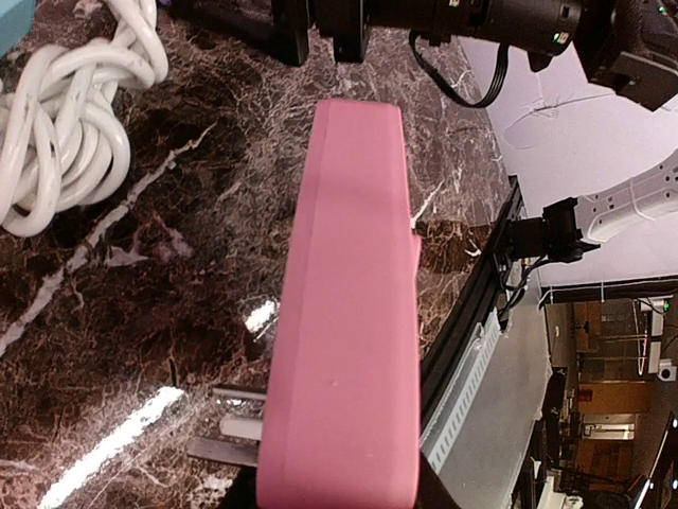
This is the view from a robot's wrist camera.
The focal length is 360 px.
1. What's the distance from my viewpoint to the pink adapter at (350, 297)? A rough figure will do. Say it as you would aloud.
Eight centimetres
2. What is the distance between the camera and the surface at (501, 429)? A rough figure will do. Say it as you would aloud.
Forty-nine centimetres
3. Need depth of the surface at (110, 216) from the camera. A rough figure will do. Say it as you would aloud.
Fourteen centimetres
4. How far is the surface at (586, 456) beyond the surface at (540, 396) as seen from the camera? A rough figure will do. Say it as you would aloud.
Two hundred twelve centimetres
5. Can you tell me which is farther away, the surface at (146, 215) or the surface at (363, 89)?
The surface at (363, 89)
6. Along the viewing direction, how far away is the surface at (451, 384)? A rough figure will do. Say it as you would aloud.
Thirty-five centimetres
